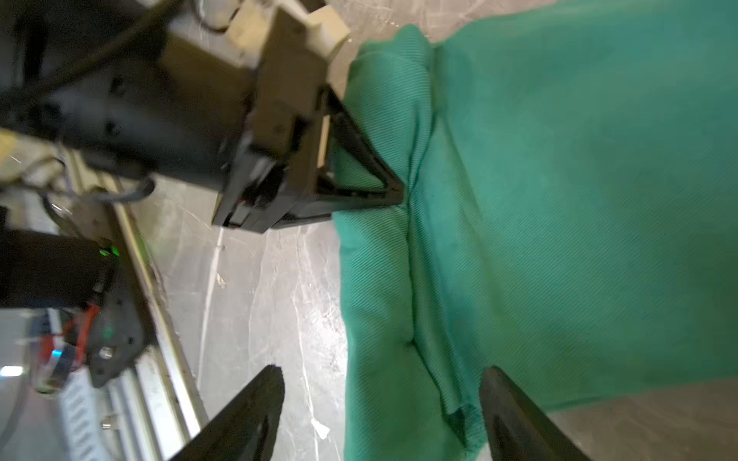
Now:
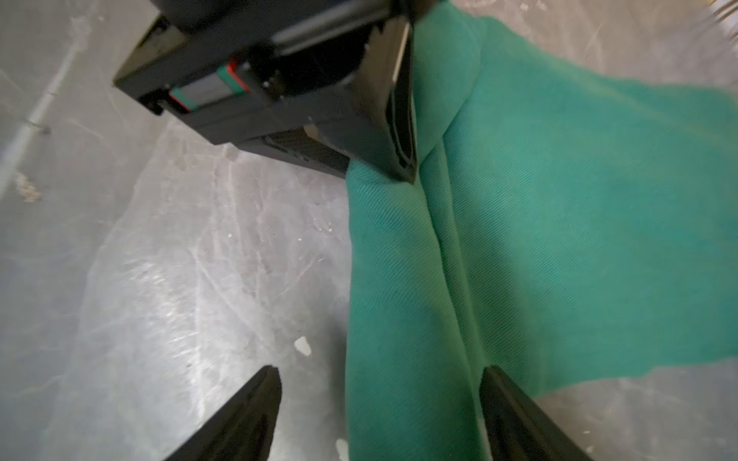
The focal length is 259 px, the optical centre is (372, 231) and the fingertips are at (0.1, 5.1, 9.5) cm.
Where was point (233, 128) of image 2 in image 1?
[261, 225]
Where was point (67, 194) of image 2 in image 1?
[235, 280]
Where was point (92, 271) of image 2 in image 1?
[249, 322]
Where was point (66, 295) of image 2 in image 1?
[242, 336]
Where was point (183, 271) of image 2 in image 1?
[289, 313]
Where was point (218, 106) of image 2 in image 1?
[248, 219]
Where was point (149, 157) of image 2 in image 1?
[264, 247]
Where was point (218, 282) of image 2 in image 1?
[308, 319]
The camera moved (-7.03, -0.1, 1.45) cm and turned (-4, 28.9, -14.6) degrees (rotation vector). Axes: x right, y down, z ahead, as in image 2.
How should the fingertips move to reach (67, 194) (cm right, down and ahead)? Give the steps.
Match in image 1: (235, 280)
Lens distortion: small
With the camera's turn undone = (235, 280) rotated by (4, -28.9, 14.6) degrees = (-33, 204)
Parallax in x = -33 - 67 = -100 px
Pixels from centre = -33 - 372 = -405 px
Depth = (focal length × move right - pixels from centre × move ahead) / parallax = (259 × (-7.03) - (-405) × 1.45) / (-100) = (-1820.77 - (-587.25)) / (-100) = -1233.52 / (-100) = 12.3 cm
Right of the camera ≈ -14.5 cm
Down from the camera ≈ -1.6 cm
Offset = (right, down, depth) - fingertips = (-14.5, -1.6, 12.3) - (0.1, 5.1, 9.5) = (-14.6, -6.7, 2.8) cm
Between the fingers? no
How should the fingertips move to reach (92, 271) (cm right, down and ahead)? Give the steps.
Match in image 1: (249, 322)
Lens distortion: small
With the camera's turn undone = (249, 322) rotated by (4, -28.9, 14.6) degrees = (-14, 273)
Parallax in x = -14 - 92 = -106 px
Pixels from centre = -14 - 372 = -386 px
Depth = (focal length × move right - pixels from centre × move ahead) / parallax = (259 × (-7.03) - (-386) × 1.45) / (-106) = (-1820.77 - (-559.7)) / (-106) = -1261.07 / (-106) = 11.9 cm
Right of the camera = (x - centre x) × depth / focal length = (92 - 372) × 11.9 / 259 = -12.9 cm
Down from the camera = (y - centre y) × depth / focal length = (271 - 231) × 11.9 / 259 = 1.8 cm
Offset = (right, down, depth) - fingertips = (-12.9, 1.8, 11.9) - (0.1, 5.1, 9.5) = (-13.0, -3.3, 2.4) cm
Between the fingers? no
